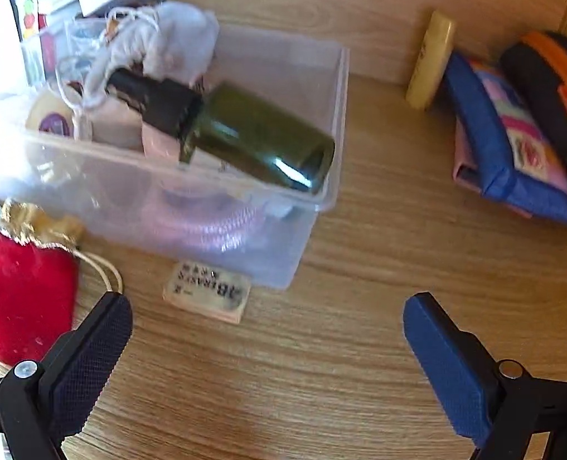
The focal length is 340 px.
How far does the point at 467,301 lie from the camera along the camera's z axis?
184mm

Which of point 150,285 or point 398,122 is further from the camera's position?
point 398,122

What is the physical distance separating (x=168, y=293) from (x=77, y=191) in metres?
0.069

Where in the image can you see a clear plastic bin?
(271,241)

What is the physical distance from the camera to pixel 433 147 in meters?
0.277

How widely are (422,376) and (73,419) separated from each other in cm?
15.4

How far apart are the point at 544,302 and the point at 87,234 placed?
30.4 centimetres

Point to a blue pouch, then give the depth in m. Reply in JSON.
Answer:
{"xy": [510, 151], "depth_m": 0.189}

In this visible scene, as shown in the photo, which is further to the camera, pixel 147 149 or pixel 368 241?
pixel 368 241

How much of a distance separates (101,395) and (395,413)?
5.36 inches

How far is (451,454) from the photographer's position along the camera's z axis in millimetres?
128

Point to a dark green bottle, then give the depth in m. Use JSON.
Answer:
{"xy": [255, 137], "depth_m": 0.116}

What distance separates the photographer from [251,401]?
0.140 m

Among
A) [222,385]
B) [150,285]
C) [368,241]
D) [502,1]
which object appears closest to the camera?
[222,385]

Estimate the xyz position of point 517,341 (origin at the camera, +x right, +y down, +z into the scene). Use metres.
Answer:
(0.144, 0.071, 0.168)

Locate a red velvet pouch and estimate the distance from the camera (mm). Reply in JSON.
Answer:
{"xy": [9, 295], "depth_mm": 132}

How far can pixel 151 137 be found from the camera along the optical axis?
157mm

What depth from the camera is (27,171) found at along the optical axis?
145 mm

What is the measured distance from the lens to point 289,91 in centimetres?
25.0

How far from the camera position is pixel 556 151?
0.635 ft

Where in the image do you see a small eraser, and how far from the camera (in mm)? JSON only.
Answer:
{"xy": [207, 293], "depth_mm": 163}

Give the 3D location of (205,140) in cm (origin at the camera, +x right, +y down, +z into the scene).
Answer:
(-2.7, -3.1, 11.5)

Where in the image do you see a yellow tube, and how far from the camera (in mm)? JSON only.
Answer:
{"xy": [430, 59], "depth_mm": 268}
